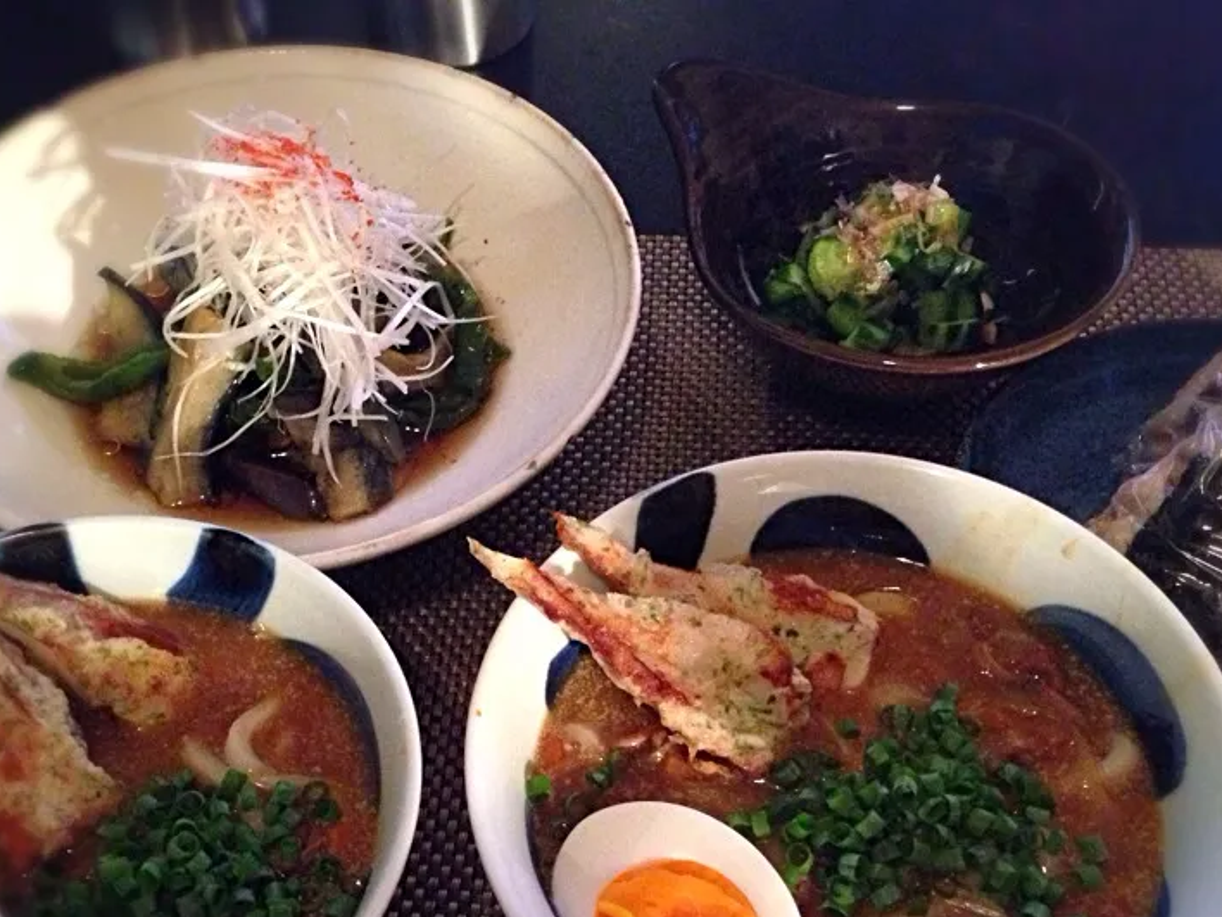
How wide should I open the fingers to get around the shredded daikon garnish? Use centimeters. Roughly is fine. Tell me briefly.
In reality, the shredded daikon garnish is 9 cm wide.
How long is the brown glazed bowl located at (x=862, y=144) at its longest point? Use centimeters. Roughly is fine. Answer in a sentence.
End to end, the brown glazed bowl located at (x=862, y=144) spans about 13 cm.
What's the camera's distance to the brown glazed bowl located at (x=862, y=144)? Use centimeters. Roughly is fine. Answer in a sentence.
In this image, the depth of the brown glazed bowl located at (x=862, y=144) is roughly 43 cm.
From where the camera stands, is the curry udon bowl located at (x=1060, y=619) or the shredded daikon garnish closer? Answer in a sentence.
Of the shredded daikon garnish and the curry udon bowl located at (x=1060, y=619), the one nearer the lens is the curry udon bowl.
